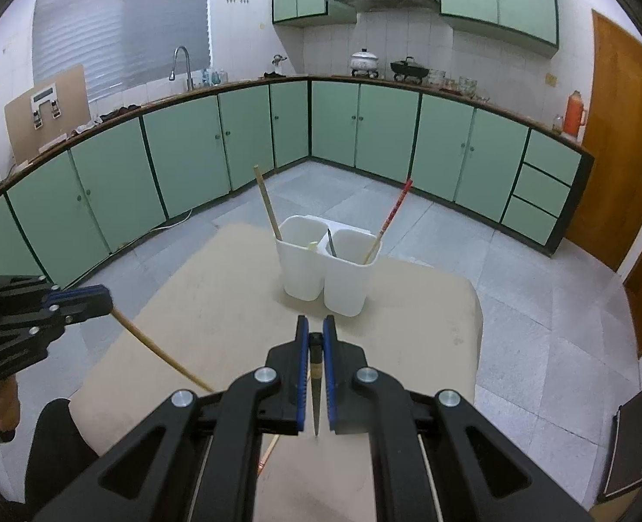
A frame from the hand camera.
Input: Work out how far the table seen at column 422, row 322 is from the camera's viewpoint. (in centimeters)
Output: 41.6 centimeters.
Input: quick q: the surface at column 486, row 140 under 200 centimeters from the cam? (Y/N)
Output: Y.
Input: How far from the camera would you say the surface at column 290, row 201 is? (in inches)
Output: 67.6 inches.
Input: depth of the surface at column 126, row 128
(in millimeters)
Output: 983 millimeters.
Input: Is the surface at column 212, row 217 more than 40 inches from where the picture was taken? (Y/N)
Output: Y.
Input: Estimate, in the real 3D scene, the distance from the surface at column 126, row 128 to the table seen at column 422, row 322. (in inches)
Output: 60.5 inches.
